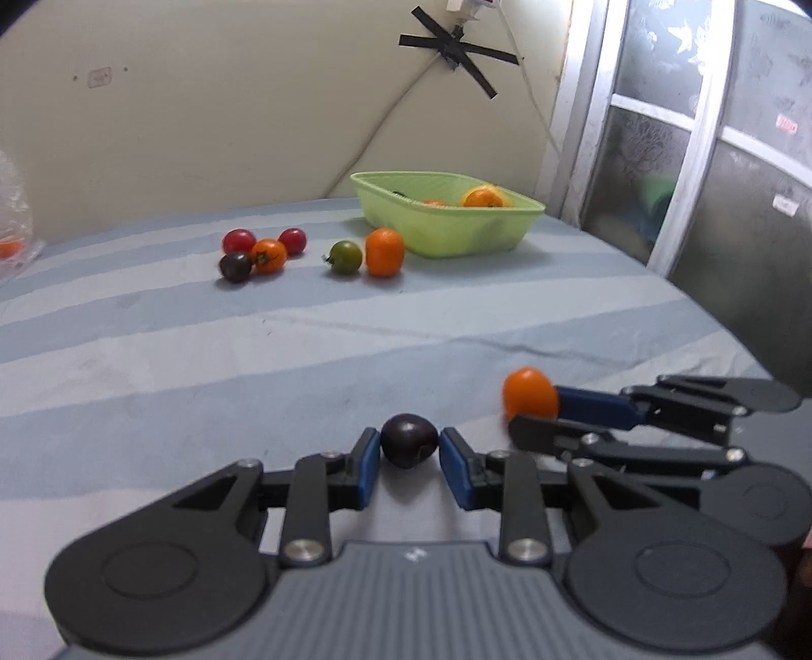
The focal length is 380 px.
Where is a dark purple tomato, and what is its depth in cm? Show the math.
Pixel: (408, 441)
Edges: (393, 416), (423, 461)
Apparent size = sqrt((423 - 393)**2 + (461 - 416)**2) = 54 px
Physical size ~ 2.2 cm
Depth = focal length * physical size / apparent size = 380 * 2.2 / 54 = 15.5 cm
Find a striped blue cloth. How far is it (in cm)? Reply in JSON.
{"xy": [355, 330], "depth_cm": 23.4}
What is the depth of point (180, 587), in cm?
4.4
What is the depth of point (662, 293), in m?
0.38
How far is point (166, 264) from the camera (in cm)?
27.8
